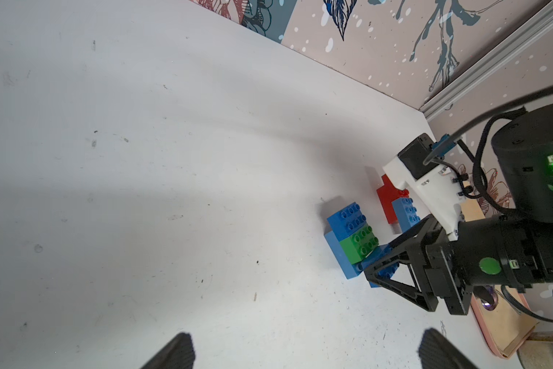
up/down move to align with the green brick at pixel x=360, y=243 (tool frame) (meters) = down by 0.098
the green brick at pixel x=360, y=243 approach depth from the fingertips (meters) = 0.195
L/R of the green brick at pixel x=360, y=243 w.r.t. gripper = right
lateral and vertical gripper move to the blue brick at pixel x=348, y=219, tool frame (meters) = right by 0.058, down by 0.076
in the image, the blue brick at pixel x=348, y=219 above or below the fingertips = above
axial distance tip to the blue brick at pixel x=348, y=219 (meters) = 0.215
